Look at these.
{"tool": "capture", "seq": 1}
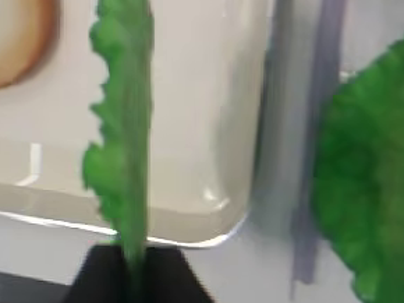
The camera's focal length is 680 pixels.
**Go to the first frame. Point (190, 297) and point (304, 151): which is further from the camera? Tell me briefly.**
Point (304, 151), by depth.

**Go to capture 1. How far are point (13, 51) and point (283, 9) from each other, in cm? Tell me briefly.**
It comes to 12.5 cm.

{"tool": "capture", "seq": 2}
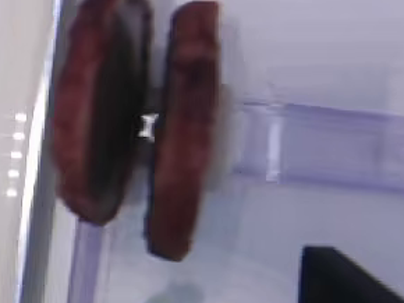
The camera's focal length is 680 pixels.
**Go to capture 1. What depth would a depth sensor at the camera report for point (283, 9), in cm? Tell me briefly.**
31.4 cm or so.

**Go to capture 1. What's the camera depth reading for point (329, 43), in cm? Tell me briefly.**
Around 31.3 cm.

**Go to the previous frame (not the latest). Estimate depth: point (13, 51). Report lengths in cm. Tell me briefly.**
That's 30.9 cm.

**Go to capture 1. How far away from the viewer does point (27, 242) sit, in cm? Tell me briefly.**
Its depth is about 34.7 cm.

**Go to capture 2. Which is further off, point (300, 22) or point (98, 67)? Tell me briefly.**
It would be point (300, 22).

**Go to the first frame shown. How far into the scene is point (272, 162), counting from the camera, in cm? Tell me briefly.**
Somewhere near 32.4 cm.

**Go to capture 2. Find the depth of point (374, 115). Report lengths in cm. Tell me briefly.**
The depth is 29.9 cm.

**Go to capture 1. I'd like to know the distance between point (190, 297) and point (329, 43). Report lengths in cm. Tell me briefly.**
roughly 23.3 cm

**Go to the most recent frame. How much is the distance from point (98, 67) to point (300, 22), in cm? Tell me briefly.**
Roughly 12.4 cm in a straight line.

